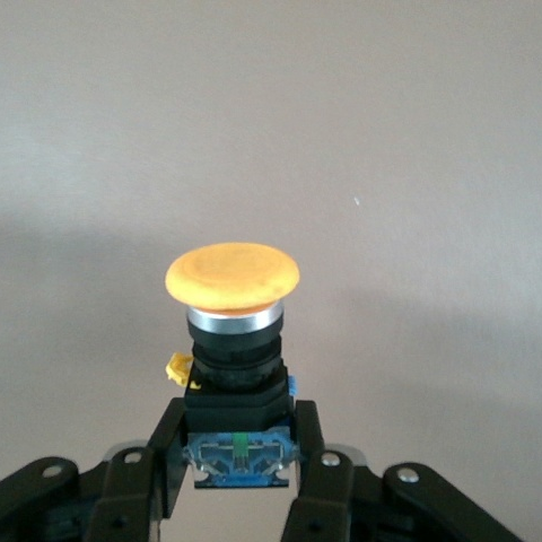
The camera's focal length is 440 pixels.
### the orange-capped push-button at [229, 279] how wide
Measure in cm. Format: JSON
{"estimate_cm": 3.7}

### The orange-capped push-button at [229, 279] — depth, in cm? Format: JSON
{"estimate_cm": 12.0}

